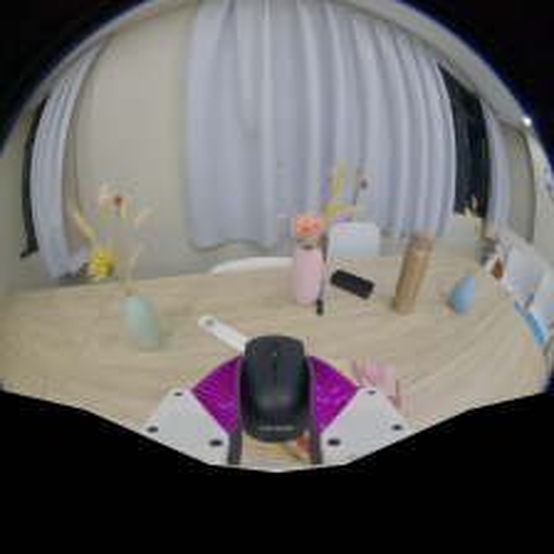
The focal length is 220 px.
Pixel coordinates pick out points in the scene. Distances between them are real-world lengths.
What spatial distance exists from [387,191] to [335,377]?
126.3 cm

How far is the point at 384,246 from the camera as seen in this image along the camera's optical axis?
4.211 ft

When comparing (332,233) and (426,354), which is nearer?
(426,354)

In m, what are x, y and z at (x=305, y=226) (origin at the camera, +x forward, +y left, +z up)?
(0.395, -0.052, 0.093)

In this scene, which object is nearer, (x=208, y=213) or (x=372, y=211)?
(x=208, y=213)

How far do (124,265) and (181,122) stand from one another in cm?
75.9

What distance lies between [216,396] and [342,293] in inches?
20.90

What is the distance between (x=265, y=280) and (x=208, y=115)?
74.6 centimetres

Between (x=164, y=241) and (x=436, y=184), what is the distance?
5.451 feet

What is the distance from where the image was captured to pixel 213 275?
664mm

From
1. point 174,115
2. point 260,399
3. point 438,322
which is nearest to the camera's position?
point 260,399

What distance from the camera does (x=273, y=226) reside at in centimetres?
92.8

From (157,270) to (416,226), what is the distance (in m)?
1.582

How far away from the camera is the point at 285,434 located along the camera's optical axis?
0.339 feet

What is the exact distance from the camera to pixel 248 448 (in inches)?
9.29

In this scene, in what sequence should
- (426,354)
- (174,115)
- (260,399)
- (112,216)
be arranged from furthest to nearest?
(112,216) > (174,115) > (426,354) > (260,399)

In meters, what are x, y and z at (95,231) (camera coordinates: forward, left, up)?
(0.849, 1.010, 0.249)

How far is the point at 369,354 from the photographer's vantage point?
39.2 cm

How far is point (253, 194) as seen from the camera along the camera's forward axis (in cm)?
91.0

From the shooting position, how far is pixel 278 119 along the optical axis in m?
0.763

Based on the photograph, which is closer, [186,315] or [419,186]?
[186,315]

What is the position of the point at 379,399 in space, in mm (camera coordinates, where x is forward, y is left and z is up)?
(84, -50, -60)

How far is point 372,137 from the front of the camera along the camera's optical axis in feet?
2.736
